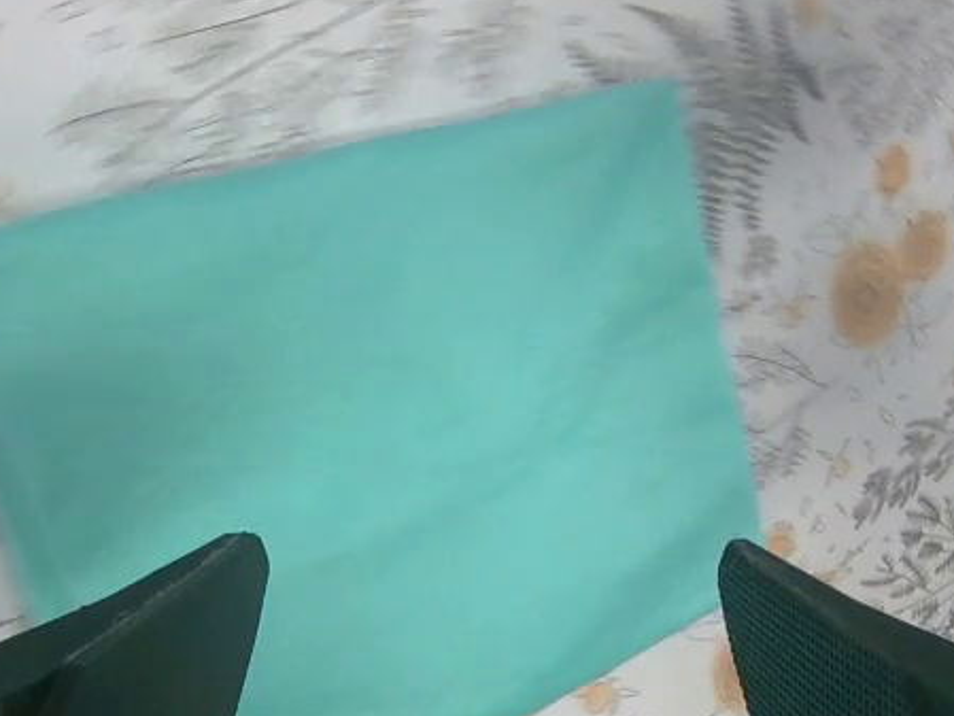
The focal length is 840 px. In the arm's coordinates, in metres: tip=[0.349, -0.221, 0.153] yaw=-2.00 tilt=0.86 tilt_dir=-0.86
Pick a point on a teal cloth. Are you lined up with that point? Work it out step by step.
Teal cloth: pixel (417, 358)
Where the gripper would land, going straight down: (307, 466)
Gap right in the image ~ 0.039 m
Gap up in the image ~ 0.035 m
Image right, in the arm's axes = (cos(yaw), sin(yaw)) = (cos(-2.00), sin(-2.00)) = (-0.416, -0.909)
Image up, in the arm's axes = (-sin(yaw), cos(yaw)) = (0.909, -0.416)
Move = gap right * image right + gap up * image up = 0.039 * (-0.416, -0.909) + 0.035 * (0.909, -0.416) = (0.016, -0.050) m
Target = tip + move = (0.349, -0.221) + (0.016, -0.050) = (0.365, -0.271) m
Distance to move = sqrt(0.016**2 + (-0.050)**2) = 0.052 m
Lined up (within 0.02 m)? 0.052 >= 0.02, so no
